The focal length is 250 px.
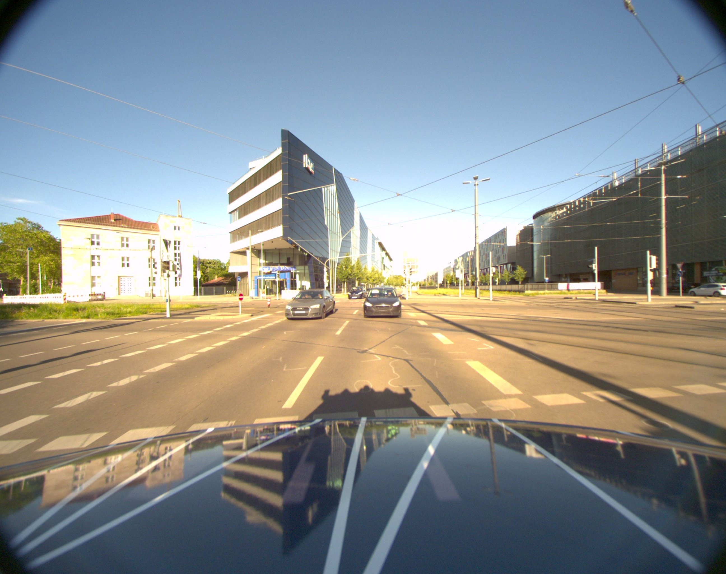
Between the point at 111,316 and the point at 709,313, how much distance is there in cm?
3196

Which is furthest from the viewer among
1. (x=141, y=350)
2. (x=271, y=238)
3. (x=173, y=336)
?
(x=271, y=238)

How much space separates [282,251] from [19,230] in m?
57.4

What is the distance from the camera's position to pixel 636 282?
49282 millimetres

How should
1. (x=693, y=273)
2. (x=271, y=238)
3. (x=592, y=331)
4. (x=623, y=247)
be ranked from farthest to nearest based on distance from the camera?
(x=623, y=247)
(x=693, y=273)
(x=271, y=238)
(x=592, y=331)

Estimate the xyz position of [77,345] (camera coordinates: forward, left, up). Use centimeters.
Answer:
(837, 942, -183)

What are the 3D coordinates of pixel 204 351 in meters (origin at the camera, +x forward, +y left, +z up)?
(6.97, 4.39, -1.68)

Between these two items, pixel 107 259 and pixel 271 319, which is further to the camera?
pixel 107 259

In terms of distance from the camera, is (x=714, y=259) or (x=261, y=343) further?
(x=714, y=259)

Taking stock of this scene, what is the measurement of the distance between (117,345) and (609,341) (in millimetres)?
14739

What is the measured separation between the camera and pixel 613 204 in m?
54.3

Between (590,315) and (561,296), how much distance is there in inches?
725

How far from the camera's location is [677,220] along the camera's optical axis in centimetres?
4126

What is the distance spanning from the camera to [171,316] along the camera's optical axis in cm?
1515

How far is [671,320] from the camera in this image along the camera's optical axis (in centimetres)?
1056

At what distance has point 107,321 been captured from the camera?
13896mm

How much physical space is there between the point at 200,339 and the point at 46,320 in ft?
45.7

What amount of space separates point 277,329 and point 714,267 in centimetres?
6003

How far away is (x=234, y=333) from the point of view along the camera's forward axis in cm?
961

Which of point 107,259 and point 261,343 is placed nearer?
point 261,343

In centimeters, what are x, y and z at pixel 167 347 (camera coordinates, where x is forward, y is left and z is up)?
(762, 589, -172)

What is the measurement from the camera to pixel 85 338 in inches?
376

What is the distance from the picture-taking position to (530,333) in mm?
8285
